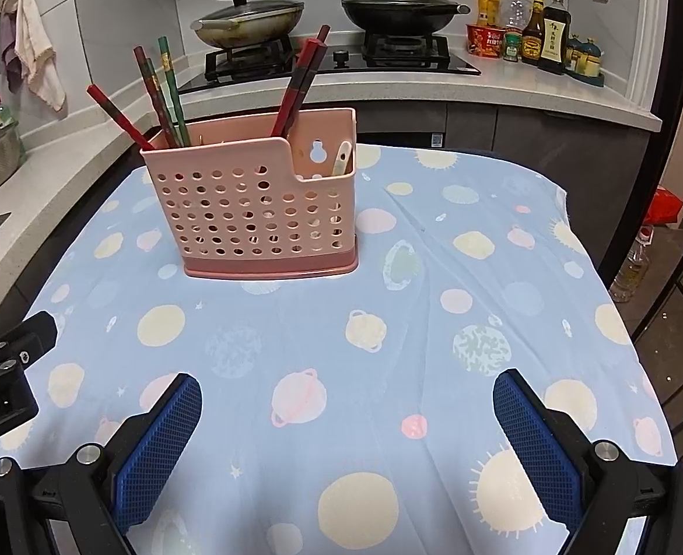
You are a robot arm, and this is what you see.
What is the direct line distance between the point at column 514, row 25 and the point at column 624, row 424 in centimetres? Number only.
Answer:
126.0
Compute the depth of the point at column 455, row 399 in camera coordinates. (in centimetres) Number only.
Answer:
24.7
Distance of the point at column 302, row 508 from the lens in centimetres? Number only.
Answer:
19.8
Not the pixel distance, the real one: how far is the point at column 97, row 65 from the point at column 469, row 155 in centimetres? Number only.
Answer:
86.1
